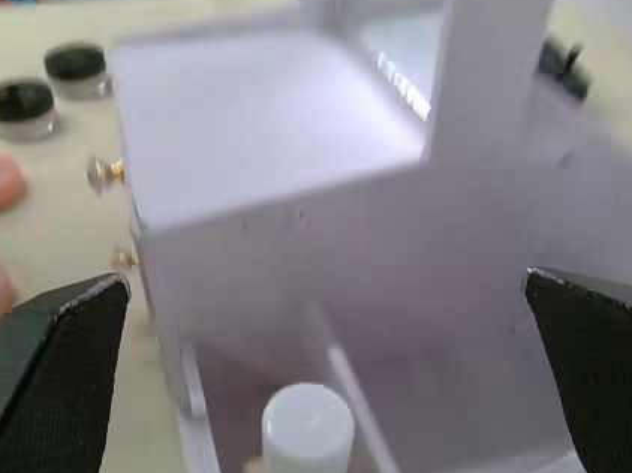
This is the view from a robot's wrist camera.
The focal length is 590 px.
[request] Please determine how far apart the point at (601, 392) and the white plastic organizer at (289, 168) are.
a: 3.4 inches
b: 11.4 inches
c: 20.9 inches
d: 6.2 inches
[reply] d
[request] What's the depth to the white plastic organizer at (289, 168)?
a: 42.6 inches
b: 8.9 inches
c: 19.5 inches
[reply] b
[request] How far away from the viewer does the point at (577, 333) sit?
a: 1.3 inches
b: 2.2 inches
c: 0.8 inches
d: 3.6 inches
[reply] d
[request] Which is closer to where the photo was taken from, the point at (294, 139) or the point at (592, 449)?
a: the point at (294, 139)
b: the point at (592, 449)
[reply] b
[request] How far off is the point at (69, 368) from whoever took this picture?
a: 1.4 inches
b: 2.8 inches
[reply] b
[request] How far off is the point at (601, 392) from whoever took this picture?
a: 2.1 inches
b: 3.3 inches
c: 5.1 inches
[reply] b
